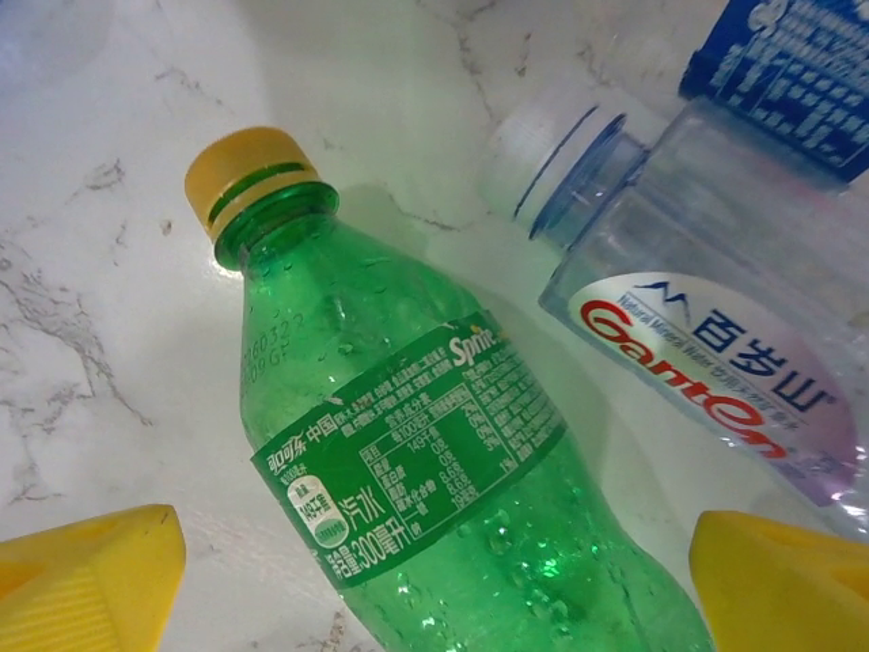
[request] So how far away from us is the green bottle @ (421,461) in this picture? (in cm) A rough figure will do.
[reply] 9
